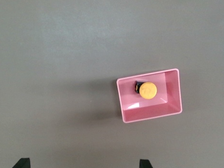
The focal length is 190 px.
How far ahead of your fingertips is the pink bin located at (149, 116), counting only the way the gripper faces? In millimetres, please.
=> 284
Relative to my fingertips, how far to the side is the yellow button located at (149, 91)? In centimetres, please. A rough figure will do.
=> 13 to the right
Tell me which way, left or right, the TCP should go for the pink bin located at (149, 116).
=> right
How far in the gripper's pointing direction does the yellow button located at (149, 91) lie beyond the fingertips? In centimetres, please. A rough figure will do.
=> 26
